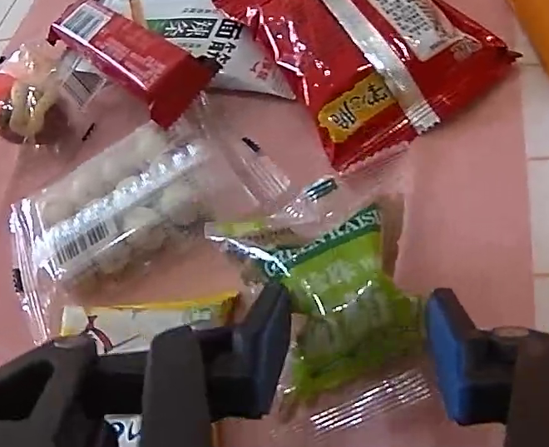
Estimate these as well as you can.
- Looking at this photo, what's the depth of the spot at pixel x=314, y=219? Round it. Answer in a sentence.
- It's about 23 centimetres away.
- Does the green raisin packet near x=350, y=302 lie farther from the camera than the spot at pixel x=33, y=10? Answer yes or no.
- No
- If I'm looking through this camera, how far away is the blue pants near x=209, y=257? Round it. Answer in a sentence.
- This photo doesn't show any blue pants.
